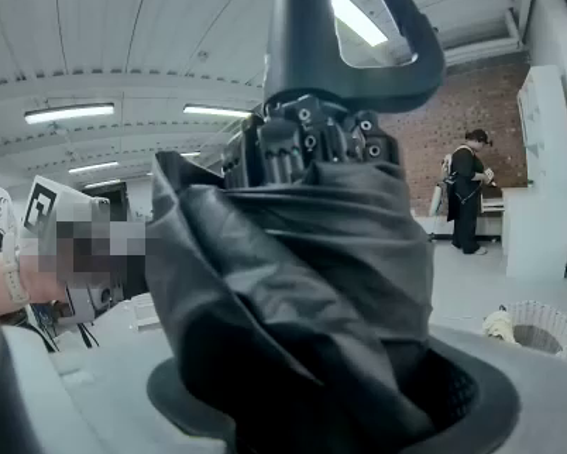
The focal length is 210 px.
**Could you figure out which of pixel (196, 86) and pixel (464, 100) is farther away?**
Pixel (196, 86).

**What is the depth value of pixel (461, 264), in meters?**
Around 1.80 metres.

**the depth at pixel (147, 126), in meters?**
Its depth is about 3.48 metres.

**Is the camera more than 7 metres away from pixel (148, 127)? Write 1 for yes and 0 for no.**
0

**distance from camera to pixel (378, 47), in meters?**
It's roughly 2.12 metres from the lens.

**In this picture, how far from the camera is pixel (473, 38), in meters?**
Estimated at 1.49 metres.

